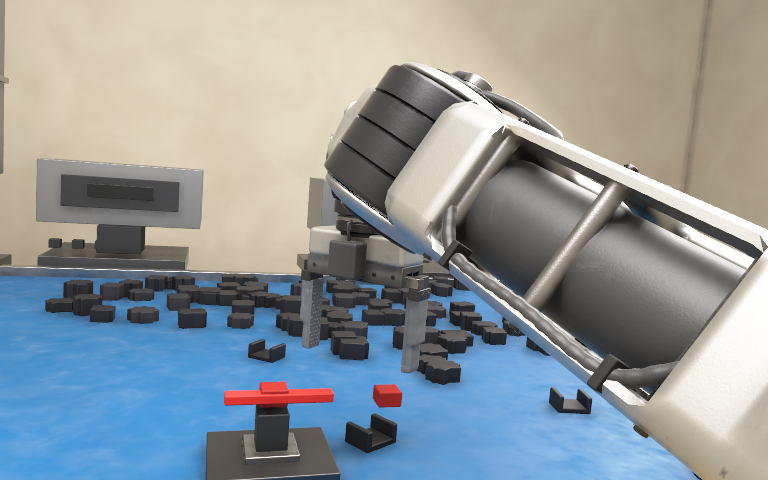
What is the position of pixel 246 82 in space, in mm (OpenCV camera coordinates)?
(-654, -749, 2861)

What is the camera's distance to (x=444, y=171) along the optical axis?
0.259m

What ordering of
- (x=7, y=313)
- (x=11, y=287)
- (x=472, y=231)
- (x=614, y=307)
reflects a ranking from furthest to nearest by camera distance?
(x=11, y=287) > (x=7, y=313) > (x=472, y=231) > (x=614, y=307)

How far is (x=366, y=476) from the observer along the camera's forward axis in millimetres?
675

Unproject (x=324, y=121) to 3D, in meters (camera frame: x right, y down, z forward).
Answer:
(-0.295, -0.588, 2.984)

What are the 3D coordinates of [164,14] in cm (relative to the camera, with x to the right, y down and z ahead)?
(-99.5, -102.2, 272.9)

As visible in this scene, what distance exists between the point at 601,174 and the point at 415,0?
3060mm

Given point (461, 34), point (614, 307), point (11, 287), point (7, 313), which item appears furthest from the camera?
point (461, 34)

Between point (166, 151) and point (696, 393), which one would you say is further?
point (166, 151)

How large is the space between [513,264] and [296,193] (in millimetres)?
2807

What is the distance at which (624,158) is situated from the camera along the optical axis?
3.480 meters

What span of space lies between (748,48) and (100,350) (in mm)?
3496

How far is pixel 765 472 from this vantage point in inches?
5.75

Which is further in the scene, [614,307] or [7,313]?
[7,313]

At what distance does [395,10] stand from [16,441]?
8.995 feet

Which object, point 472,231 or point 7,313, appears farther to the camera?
point 7,313

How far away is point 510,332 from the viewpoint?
135.6 cm

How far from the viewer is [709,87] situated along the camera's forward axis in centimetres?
346.7

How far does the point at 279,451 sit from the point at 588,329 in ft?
1.761

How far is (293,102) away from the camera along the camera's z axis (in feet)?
9.620

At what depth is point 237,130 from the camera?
2877mm

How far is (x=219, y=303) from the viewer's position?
142.6 cm

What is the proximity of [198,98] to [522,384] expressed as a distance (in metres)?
2.284
